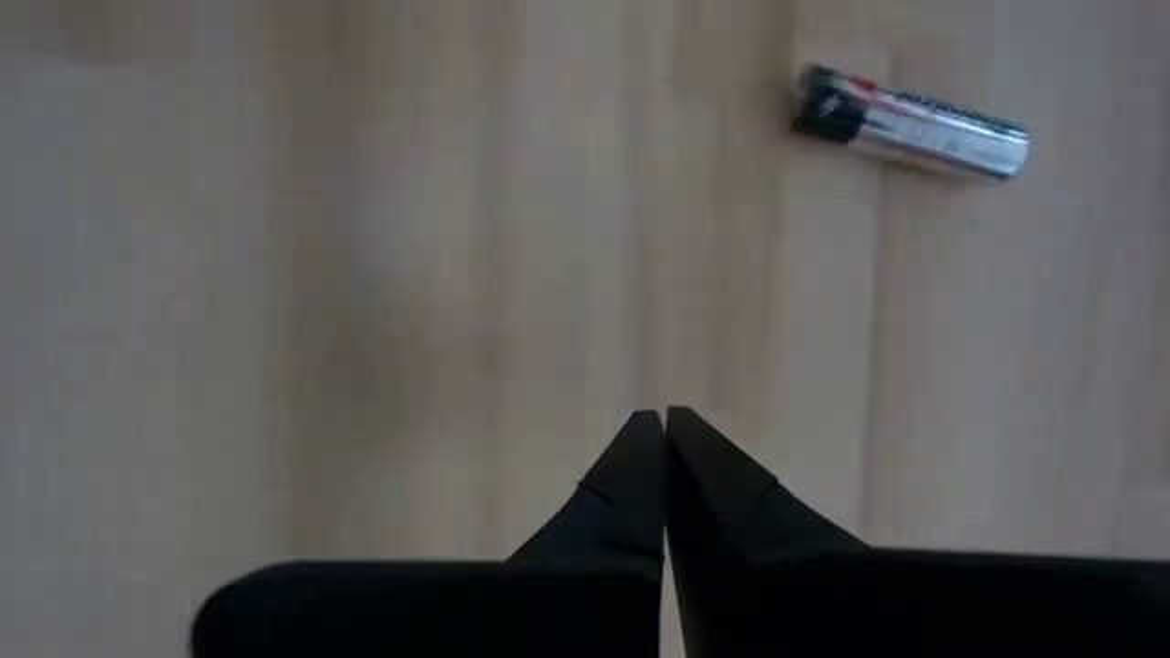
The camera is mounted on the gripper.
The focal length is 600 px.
What's the grasp width for the silvery battery?
=> 1.5 cm or so.
If you measured the silvery battery with a tape, what would you get along its longest side?
=> Around 5.6 cm long.
